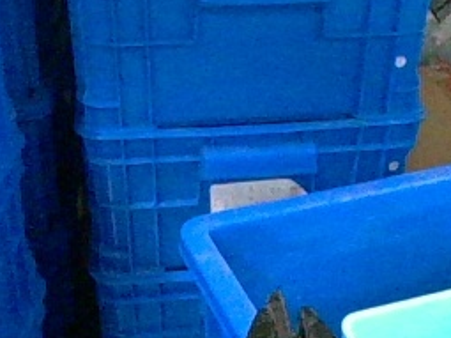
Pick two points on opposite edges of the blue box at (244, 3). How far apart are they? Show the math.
Actual span ≈ 29.6 cm
Edge pixels: (69, 3), (426, 5)
Span in the image = √((426 − 69)² + (5 − 3)²) = 357 px
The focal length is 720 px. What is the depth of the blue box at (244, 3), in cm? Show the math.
Distance from the camera = focal length × actual span / span in the image = 720 × 29.6 / 357 = 59.7 cm
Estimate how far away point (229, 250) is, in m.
0.467
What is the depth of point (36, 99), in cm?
65.0
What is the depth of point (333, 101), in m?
0.638
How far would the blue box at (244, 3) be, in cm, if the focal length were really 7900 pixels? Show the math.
Distance from the camera = focal length × actual span / span in the image = 7900 × 29.6 / 357 = 655.0 cm
